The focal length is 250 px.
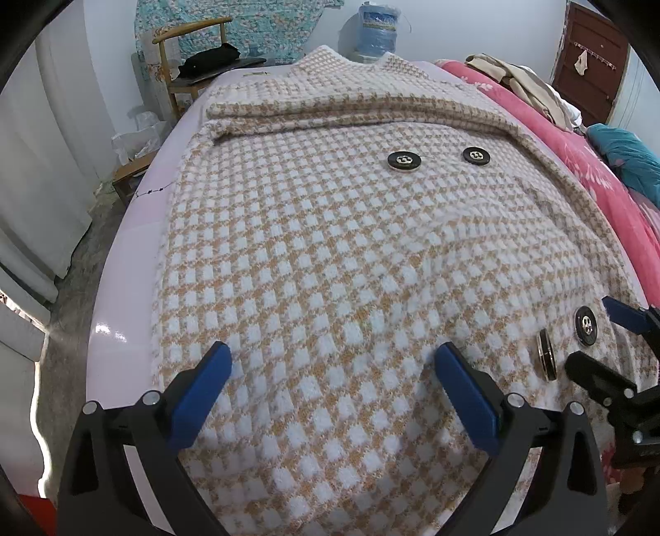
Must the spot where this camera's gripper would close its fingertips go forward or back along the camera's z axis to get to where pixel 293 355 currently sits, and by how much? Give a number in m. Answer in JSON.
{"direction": "back", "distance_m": 0.029}

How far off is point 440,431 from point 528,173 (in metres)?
0.291

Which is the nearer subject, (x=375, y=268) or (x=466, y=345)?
(x=466, y=345)

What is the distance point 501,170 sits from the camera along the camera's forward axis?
17.6 cm

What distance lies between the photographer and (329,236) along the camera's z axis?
0.468 ft

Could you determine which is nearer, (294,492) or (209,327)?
(294,492)

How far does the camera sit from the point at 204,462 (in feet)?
0.243

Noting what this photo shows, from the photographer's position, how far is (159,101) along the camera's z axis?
1020 mm

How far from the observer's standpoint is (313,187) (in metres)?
0.166

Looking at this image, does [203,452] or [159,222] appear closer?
[203,452]

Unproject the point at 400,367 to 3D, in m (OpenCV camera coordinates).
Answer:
(0.030, 0.038, 0.099)

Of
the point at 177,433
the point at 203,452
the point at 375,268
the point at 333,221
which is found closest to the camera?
the point at 177,433

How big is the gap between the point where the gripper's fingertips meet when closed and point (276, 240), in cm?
6.4

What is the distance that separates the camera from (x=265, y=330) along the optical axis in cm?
11.1

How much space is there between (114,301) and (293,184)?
6.03 inches

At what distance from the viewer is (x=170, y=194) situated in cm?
16.3

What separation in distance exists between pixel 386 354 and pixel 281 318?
0.163 ft

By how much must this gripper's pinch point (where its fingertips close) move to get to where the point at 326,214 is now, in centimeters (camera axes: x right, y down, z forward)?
(-0.2, -7.3, 2.2)

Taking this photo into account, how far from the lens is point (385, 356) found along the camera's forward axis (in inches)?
3.93

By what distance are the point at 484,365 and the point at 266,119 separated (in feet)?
0.845

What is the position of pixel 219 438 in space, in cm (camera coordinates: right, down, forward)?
(-4.6, 6.7, 8.2)

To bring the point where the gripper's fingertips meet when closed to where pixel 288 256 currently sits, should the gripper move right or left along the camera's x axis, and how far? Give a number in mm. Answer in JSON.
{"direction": "left", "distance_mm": 22}

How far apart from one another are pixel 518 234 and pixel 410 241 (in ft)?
0.283

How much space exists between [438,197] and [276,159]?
0.426 feet

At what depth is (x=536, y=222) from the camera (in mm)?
142

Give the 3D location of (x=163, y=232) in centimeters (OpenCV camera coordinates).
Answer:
(-11.2, -3.0, 14.4)

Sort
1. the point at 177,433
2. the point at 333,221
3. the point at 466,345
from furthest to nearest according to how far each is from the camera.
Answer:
1. the point at 333,221
2. the point at 466,345
3. the point at 177,433
